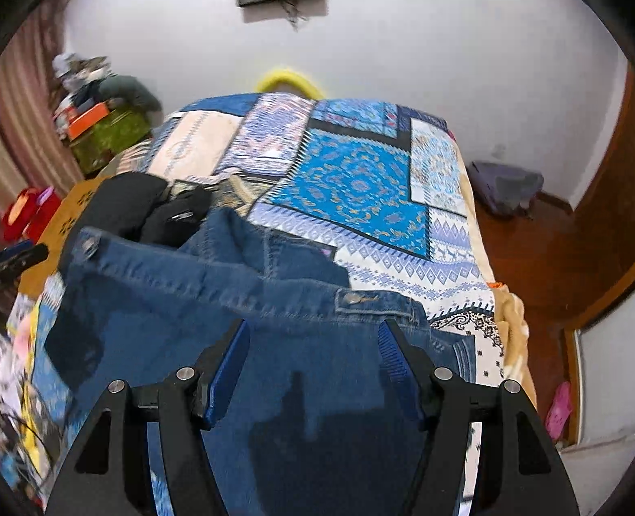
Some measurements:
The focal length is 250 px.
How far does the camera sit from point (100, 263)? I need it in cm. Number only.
22.0
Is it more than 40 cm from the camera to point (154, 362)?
no
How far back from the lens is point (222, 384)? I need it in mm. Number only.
75
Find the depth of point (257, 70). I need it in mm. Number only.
1021
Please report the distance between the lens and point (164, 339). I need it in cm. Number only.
22.4
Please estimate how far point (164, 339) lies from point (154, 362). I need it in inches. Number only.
1.2
